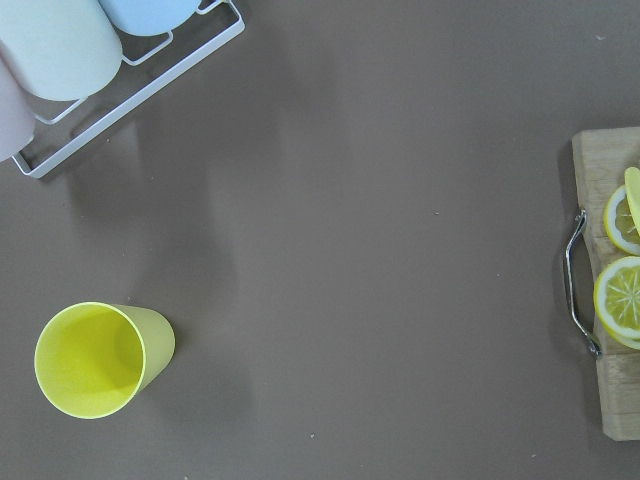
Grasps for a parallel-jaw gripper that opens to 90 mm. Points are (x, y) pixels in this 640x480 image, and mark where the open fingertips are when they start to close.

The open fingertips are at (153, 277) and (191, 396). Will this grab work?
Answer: No

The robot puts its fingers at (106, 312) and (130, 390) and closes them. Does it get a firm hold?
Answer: No

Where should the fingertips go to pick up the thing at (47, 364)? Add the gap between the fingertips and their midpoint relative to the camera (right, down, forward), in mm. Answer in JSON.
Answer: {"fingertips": [[92, 293], [127, 415]], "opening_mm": 90, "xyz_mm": [-150, 79, 332]}

